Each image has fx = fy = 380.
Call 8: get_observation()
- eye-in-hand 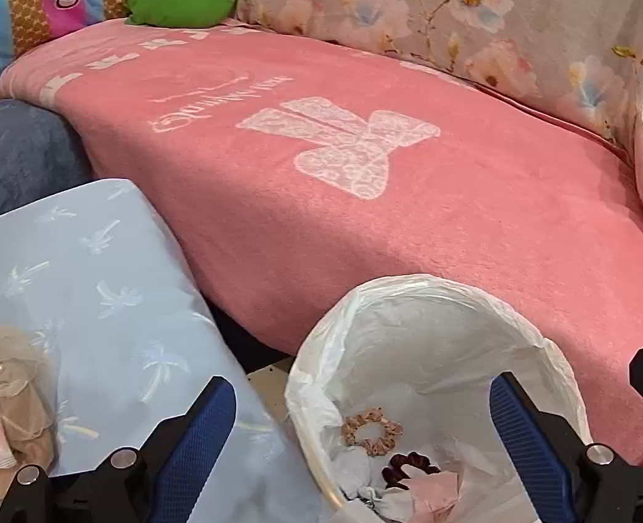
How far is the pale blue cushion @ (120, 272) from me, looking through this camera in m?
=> 0.320
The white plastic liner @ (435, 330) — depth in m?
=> 0.361
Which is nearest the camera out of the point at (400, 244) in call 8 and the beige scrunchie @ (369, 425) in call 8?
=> point at (400, 244) in call 8
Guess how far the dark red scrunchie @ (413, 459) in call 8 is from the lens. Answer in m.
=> 0.433
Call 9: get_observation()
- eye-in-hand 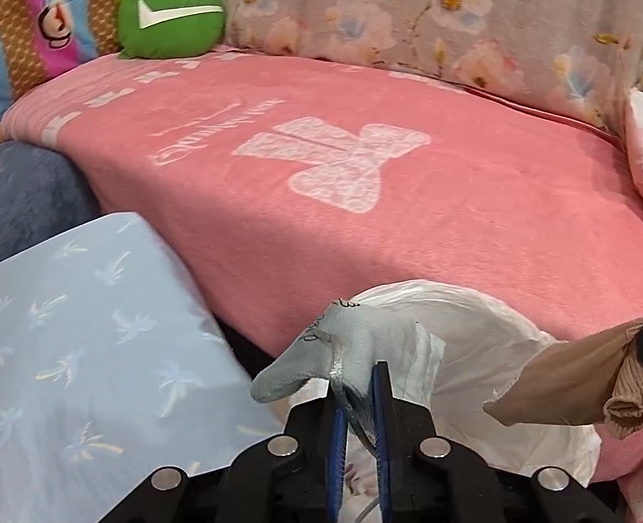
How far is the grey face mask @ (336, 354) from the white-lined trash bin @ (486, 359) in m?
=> 0.314
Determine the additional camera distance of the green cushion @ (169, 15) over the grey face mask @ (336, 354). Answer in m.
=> 0.794
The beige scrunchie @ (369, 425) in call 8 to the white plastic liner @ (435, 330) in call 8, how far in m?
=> 0.174
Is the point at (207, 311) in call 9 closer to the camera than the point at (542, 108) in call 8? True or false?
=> true
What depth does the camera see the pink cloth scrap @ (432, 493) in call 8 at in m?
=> 0.365
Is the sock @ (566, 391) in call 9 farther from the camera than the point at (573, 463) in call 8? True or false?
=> true
